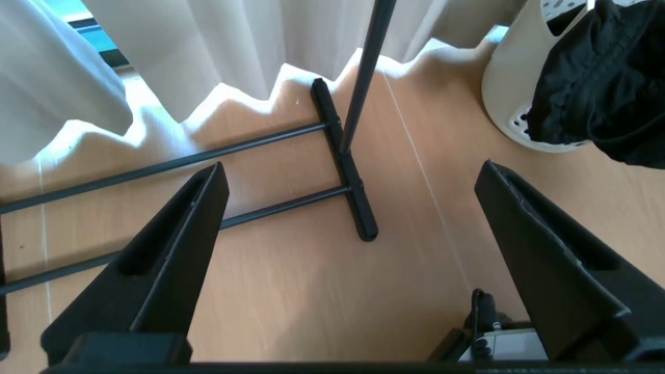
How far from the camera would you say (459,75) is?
906mm

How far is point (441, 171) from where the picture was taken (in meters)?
0.816

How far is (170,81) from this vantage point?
2.145ft

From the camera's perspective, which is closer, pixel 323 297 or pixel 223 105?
pixel 323 297

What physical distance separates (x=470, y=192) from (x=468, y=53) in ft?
1.314

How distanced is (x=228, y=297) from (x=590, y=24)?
0.773m

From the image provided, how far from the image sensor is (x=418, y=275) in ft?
2.427

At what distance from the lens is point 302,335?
2.257 ft

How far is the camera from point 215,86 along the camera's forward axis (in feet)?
2.558

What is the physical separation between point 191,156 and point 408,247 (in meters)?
0.525

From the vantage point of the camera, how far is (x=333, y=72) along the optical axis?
80.4cm

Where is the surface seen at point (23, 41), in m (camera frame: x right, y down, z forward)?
(-0.445, -0.211, 0.494)

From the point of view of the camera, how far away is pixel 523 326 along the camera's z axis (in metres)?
0.487

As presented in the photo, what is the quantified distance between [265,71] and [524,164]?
0.657 m

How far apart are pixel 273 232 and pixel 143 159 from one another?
340 mm

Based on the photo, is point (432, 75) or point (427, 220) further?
point (432, 75)

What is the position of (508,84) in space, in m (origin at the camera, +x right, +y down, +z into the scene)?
(0.402, -0.230, 0.766)

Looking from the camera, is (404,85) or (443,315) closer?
(443,315)

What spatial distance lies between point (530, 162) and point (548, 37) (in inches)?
12.94

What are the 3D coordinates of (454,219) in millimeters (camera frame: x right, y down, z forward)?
(286, 76, 783)

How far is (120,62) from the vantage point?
814mm
